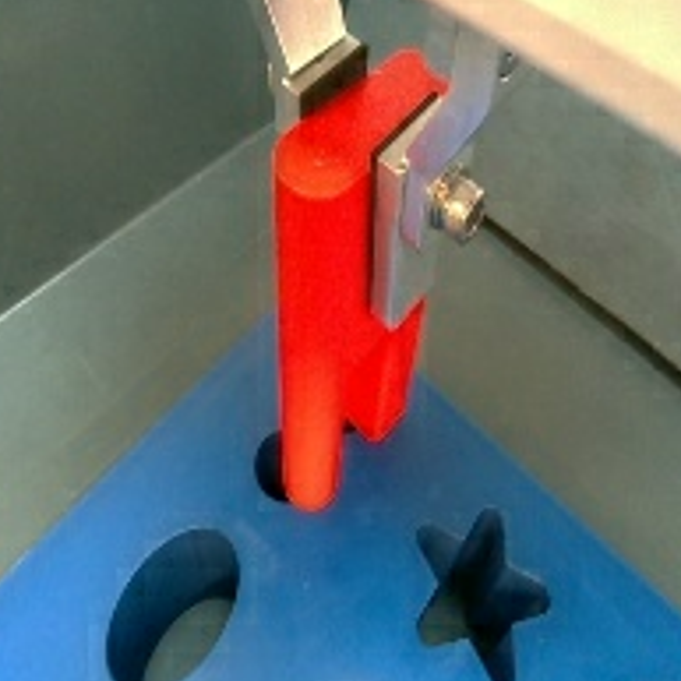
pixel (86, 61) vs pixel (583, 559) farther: pixel (86, 61)
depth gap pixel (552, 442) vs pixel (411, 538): 0.084 m
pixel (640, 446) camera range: 0.275 m
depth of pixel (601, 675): 0.170 m
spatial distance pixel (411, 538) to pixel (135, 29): 0.234 m
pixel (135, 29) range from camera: 0.283 m
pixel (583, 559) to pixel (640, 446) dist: 0.110 m
